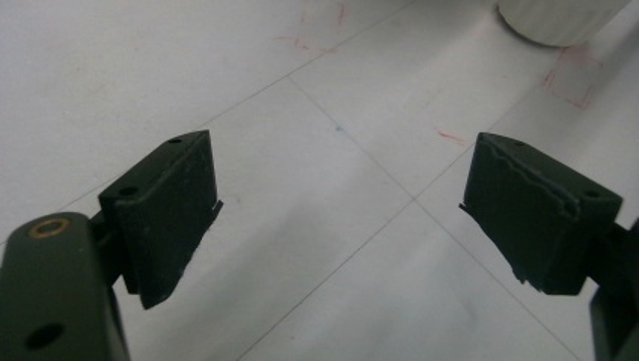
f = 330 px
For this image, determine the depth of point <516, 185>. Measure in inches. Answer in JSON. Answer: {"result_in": 3.1}
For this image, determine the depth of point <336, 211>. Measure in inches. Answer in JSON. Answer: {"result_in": 5.6}
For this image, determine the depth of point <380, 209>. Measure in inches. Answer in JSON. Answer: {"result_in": 5.7}
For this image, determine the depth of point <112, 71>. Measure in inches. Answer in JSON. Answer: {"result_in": 6.5}
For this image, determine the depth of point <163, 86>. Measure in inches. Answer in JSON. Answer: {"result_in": 6.5}
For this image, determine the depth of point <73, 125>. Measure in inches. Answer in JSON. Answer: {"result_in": 5.9}
